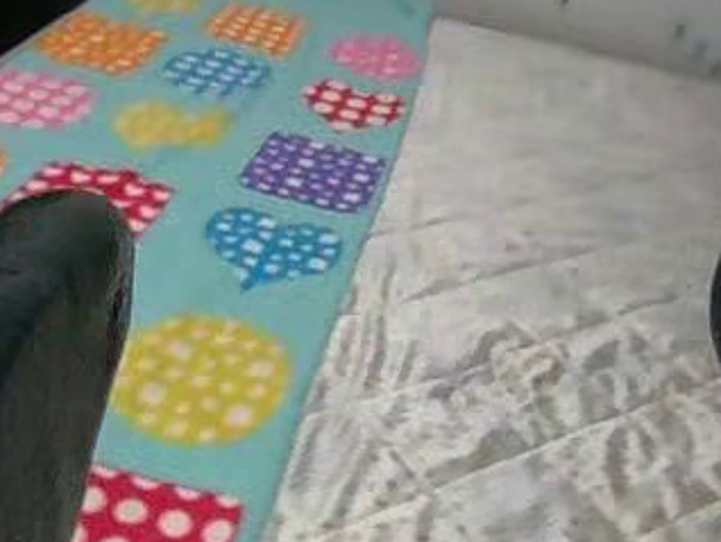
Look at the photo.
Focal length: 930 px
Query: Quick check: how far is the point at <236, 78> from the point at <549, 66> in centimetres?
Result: 48.2 centimeters.
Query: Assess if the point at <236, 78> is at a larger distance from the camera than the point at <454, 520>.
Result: Yes.
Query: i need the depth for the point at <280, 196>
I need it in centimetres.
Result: 88.6 centimeters.
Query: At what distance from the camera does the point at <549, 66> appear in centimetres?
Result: 130.5 centimeters.
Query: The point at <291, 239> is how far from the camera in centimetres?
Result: 83.1 centimeters.
